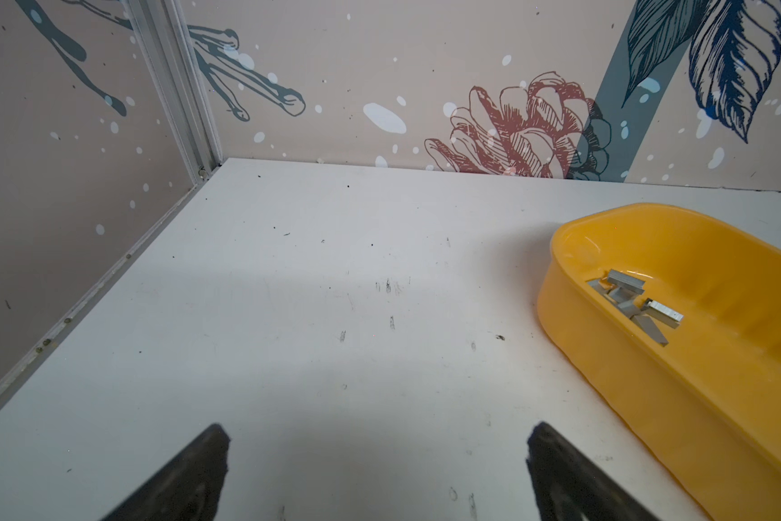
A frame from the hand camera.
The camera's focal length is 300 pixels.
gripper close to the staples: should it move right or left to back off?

Left

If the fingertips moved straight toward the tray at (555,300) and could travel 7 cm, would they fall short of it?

Yes

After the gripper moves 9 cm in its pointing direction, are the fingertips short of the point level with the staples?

Yes

